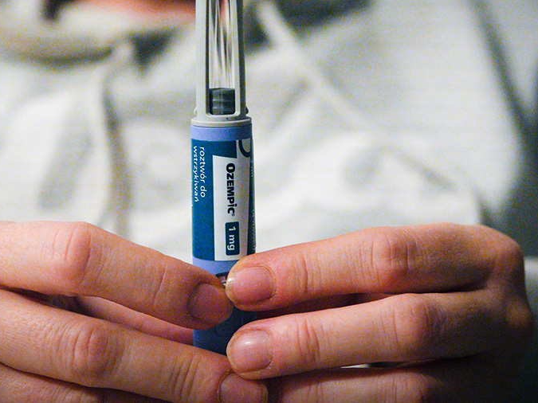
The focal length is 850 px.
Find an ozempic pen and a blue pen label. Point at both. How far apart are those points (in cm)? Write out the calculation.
Ozempic pen: pixel (220, 119), depth ≈ 23.2 cm
Blue pen label: pixel (221, 198), depth ≈ 23.3 cm
Difference across the image ≈ 2.2 cm
Depth difference = 23.3 − 23.2 = 0.1 cm
Straight-line distance = √(difference across the image² + depth difference²) = √(2.2² + 0.1²) = 2.2 cm
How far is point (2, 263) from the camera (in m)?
0.236
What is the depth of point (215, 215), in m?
0.233
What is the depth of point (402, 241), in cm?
24.0
